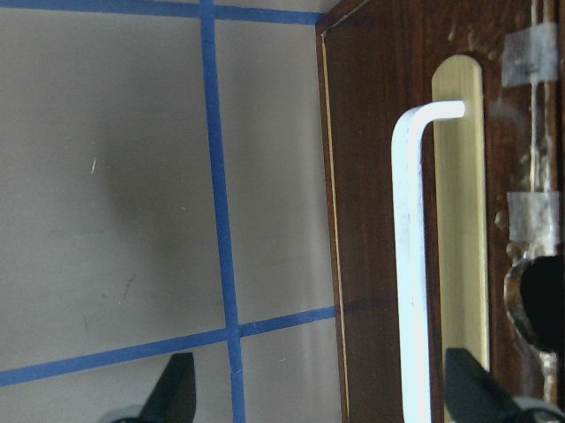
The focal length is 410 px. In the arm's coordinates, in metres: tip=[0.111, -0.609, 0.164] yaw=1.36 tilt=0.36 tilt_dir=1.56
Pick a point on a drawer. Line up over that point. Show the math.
Drawer: pixel (371, 221)
Going straight down, the gripper lands at: (229, 280)
Gap right in the image ~ 0.086 m
Gap up in the image ~ 0.045 m
Image right, in the arm's axes = (cos(yaw), sin(yaw)) = (cos(1.36), sin(1.36)) = (0.209, 0.978)
Image up, in the arm's axes = (-sin(yaw), cos(yaw)) = (-0.978, 0.209)
Move = gap right * image right + gap up * image up = 0.086 * (0.209, 0.978) + 0.045 * (-0.978, 0.209) = (-0.026, 0.094) m
Target = tip + move = (0.111, -0.609) + (-0.026, 0.094) = (0.085, -0.515) m
Distance to move = sqrt((-0.026)**2 + 0.094**2) = 0.098 m
Lined up before the move (within 0.02 m)? 0.098 >= 0.02, so no
